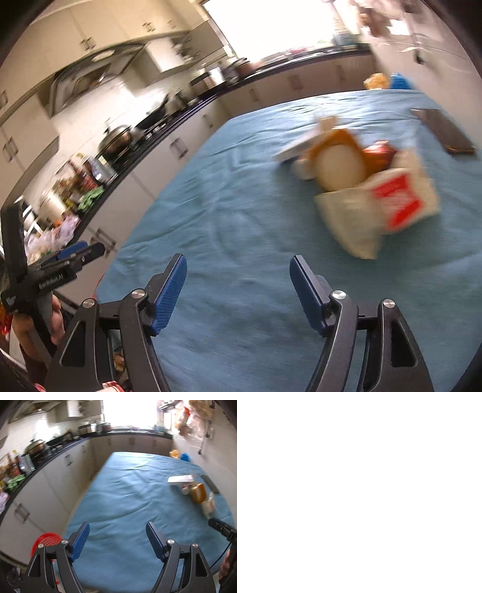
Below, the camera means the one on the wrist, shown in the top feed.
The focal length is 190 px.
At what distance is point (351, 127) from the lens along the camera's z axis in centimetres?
26.6

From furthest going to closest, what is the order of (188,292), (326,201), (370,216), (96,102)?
(96,102) > (188,292) > (326,201) > (370,216)

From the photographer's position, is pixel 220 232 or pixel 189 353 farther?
pixel 220 232

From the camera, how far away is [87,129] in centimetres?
101.5

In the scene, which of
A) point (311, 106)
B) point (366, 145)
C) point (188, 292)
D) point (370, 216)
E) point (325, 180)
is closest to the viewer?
point (370, 216)

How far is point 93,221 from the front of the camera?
725mm

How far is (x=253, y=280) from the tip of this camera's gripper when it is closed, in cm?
5.4

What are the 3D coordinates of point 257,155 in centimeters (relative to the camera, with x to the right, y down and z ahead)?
(3.8, -10.2, 34.3)

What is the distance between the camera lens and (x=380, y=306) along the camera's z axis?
0.189ft

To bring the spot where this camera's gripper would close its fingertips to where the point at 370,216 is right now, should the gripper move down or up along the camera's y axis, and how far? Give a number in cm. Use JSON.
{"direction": "up", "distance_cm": 3.0}

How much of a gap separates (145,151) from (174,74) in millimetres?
1440

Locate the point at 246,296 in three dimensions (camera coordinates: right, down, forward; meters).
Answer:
(0.009, 0.082, 0.159)

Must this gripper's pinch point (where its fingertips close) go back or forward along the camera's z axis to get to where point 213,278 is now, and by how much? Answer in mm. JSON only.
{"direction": "forward", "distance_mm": 63}

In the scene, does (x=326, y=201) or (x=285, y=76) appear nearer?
(x=326, y=201)

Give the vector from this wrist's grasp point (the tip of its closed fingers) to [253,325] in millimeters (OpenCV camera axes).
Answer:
(13, 64, 7)

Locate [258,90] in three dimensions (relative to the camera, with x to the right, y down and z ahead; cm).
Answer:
(18.3, -101.3, 135.5)

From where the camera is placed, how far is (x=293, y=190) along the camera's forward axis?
9.08 inches

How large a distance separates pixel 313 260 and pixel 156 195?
1066mm

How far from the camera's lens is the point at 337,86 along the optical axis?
104.1 centimetres

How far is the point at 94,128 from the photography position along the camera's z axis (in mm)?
1068

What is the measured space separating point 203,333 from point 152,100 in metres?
2.02

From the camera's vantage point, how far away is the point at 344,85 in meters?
1.00

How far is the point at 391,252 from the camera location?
115 millimetres

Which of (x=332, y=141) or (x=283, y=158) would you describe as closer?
(x=332, y=141)

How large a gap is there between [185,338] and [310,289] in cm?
14.6

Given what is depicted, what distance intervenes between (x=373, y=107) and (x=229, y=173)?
1.164 feet

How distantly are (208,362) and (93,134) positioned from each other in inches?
65.02
